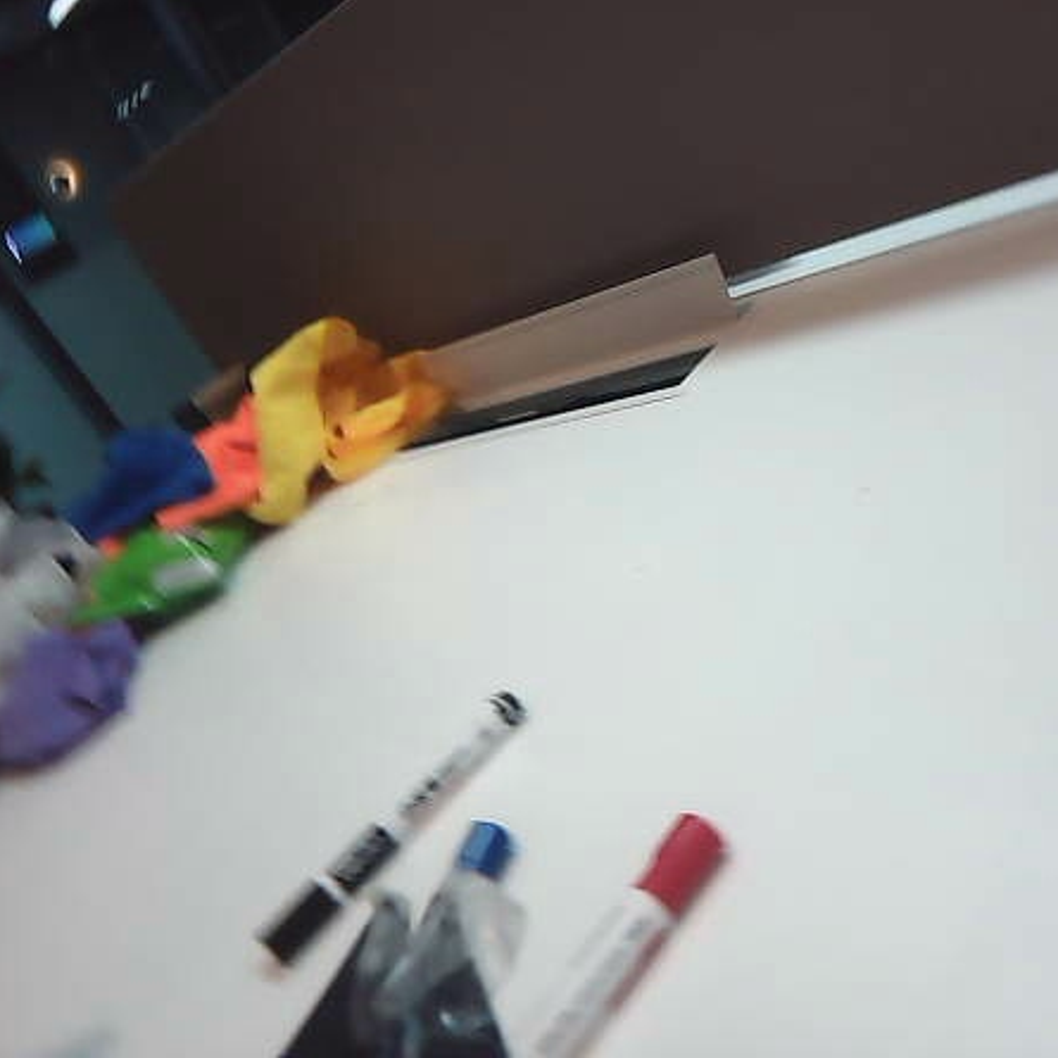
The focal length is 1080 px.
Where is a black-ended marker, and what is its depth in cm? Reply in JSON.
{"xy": [326, 892], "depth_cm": 44.2}
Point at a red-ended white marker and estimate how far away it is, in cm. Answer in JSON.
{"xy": [607, 968], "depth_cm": 33.2}
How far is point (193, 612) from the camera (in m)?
0.932
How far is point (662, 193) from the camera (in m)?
0.811
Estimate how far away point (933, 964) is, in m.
0.274
